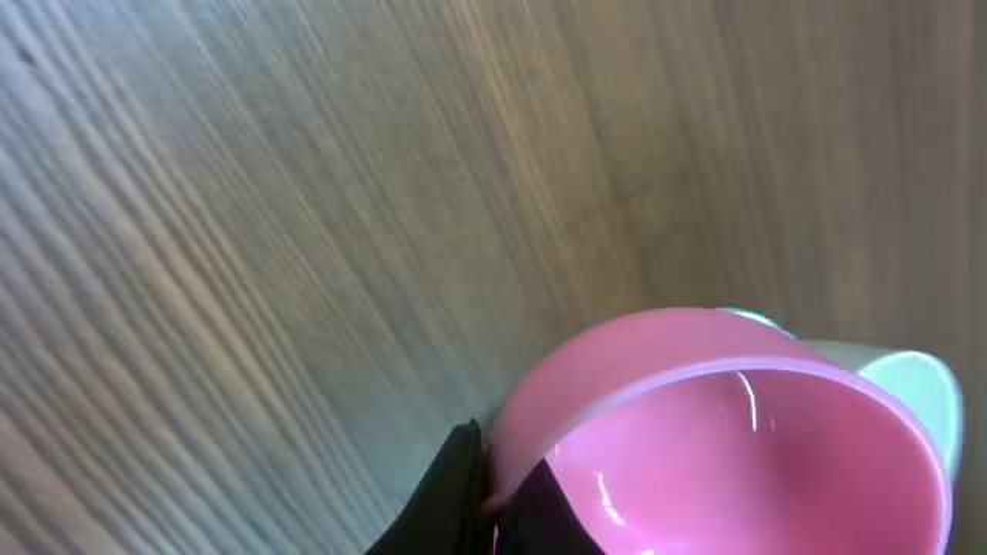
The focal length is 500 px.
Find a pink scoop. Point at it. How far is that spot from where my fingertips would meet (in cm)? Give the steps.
Where the fingertips would meet: at (489, 455), depth ~ 9.5 cm
Pink scoop: at (725, 449), depth ~ 10.6 cm
Ahead = object depth - fingertip depth = 10.6 - 9.5 = 1.1 cm
Right of the fingertips ~ 5.0 cm
Down from the fingertips ~ 0.3 cm
Total distance = sqrt(ahead**2 + right**2 + down**2) = sqrt(1.1**2 + 5.0**2 + 0.3**2) = 5.1 cm
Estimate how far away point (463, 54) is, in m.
0.210
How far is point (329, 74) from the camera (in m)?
0.190
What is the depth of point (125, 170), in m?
0.170
